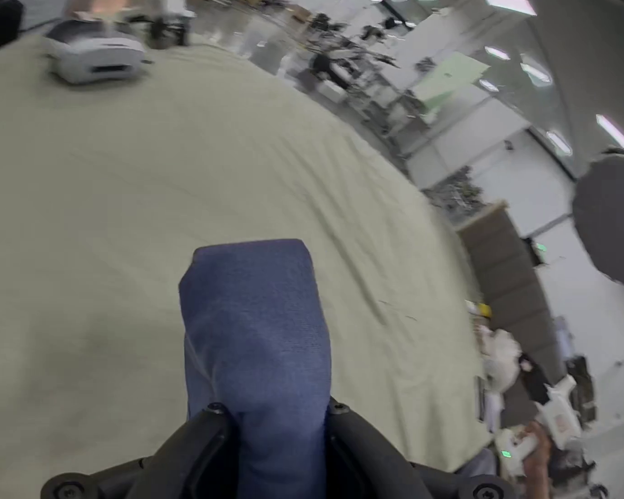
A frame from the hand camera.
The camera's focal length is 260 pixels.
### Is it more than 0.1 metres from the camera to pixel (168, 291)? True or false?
True

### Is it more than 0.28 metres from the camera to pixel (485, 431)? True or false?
True

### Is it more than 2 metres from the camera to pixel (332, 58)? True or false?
True

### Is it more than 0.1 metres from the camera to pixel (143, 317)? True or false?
True

